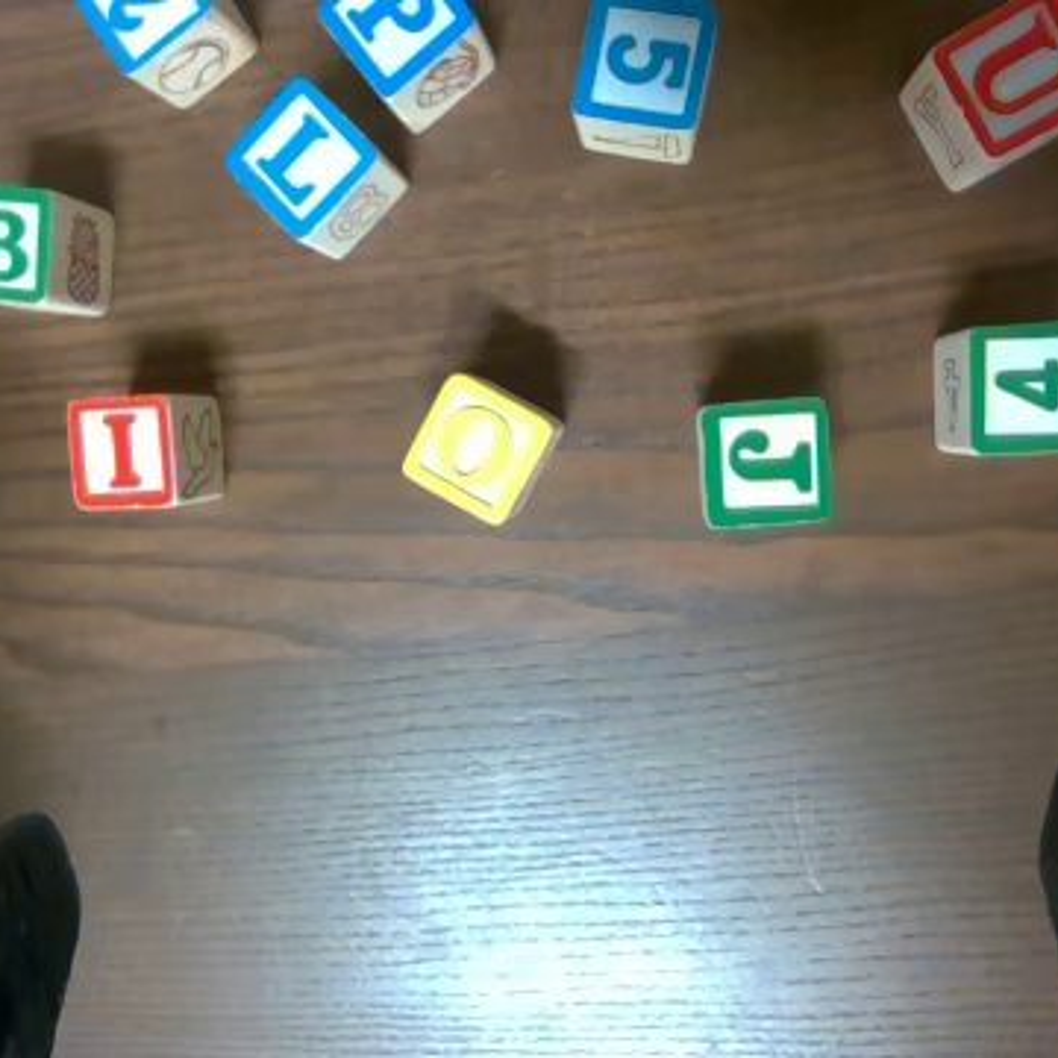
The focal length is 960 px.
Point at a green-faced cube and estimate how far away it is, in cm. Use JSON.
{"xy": [1018, 371], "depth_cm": 22.2}
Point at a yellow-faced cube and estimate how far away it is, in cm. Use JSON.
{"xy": [489, 436], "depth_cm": 23.9}
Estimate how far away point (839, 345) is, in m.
0.255
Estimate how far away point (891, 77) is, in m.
0.246
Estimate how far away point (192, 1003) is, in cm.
30.2
